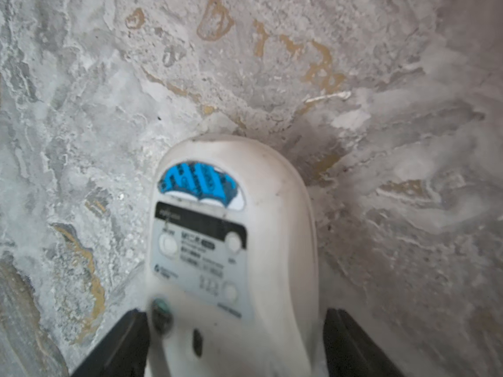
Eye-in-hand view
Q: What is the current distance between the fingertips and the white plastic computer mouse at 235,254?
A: My estimate: 3.5 cm.
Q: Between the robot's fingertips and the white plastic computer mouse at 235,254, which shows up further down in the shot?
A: In the shot, the robot's fingertips appear further down.
